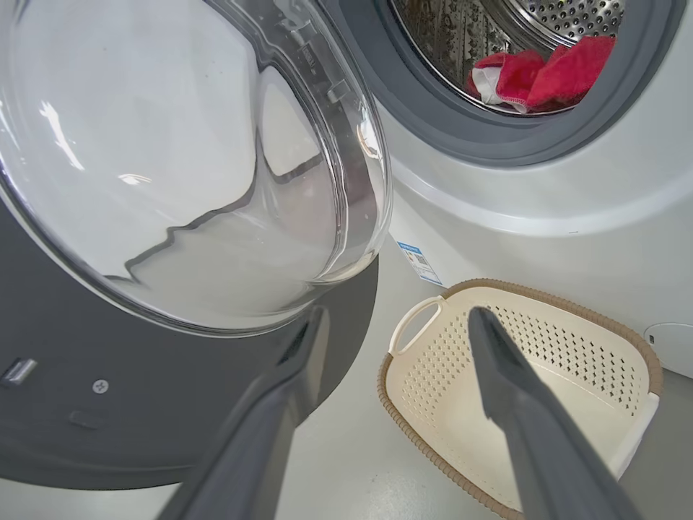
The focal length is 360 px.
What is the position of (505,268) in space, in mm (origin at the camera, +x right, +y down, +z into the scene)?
(223, 12, 474)

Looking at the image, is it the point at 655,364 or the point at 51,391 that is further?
the point at 655,364

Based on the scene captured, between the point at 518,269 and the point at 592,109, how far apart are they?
0.24m

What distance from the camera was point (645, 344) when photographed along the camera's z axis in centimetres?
30.6

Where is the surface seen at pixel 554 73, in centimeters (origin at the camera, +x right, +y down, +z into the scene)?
(20.2, -18.3, 32.0)

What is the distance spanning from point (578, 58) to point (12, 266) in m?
0.44

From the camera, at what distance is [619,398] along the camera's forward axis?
383 millimetres

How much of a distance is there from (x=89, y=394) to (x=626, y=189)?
408 mm

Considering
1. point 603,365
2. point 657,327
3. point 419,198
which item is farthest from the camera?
point 419,198

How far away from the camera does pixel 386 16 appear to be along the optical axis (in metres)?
0.41

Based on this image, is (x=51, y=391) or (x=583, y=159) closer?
(x=51, y=391)

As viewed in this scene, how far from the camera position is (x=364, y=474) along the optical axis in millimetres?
529

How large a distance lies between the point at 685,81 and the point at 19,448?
425 millimetres

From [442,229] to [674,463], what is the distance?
385 millimetres

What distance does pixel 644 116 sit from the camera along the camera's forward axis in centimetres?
22.6

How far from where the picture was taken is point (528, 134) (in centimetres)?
32.2

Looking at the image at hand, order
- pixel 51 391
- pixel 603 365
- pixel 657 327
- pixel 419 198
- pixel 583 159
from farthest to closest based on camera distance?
pixel 419 198 > pixel 603 365 > pixel 657 327 > pixel 583 159 > pixel 51 391

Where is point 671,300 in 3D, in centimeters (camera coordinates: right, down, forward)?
(30.6, 3.9, 29.7)

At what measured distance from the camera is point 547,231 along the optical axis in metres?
0.36

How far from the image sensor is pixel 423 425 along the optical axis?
1.430ft

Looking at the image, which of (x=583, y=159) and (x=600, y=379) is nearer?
(x=583, y=159)

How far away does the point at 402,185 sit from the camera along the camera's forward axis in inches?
20.08
